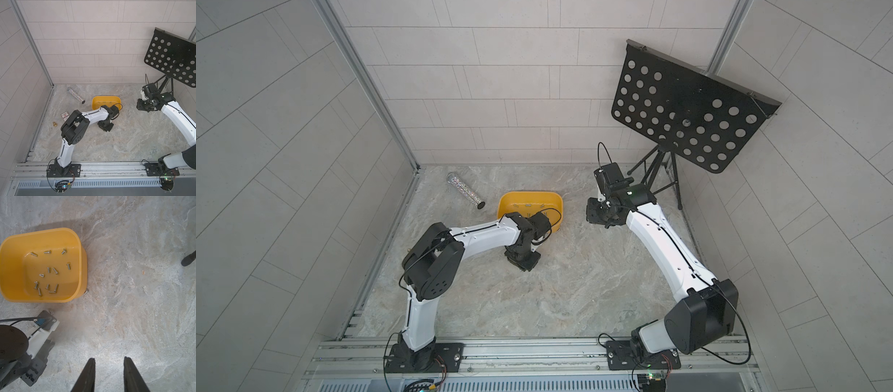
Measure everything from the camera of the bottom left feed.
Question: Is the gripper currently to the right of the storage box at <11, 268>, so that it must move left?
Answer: Yes

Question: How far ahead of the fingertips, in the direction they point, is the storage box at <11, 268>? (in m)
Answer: Still 0.270 m.

